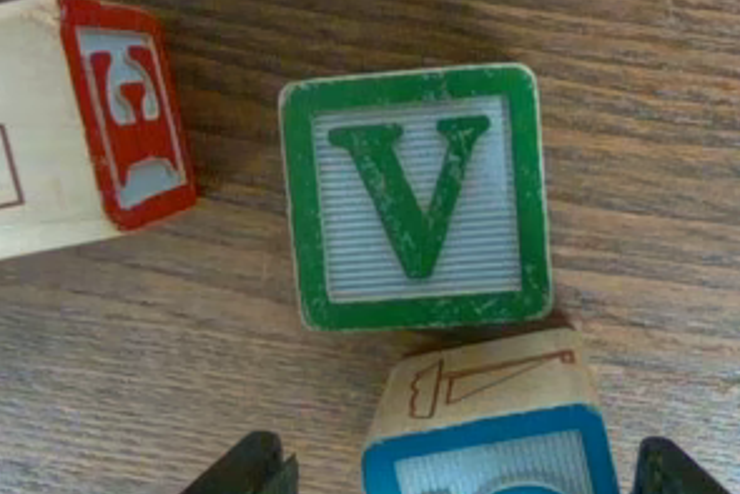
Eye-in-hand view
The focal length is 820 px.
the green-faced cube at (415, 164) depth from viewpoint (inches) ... 4
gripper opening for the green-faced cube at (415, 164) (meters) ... 0.03
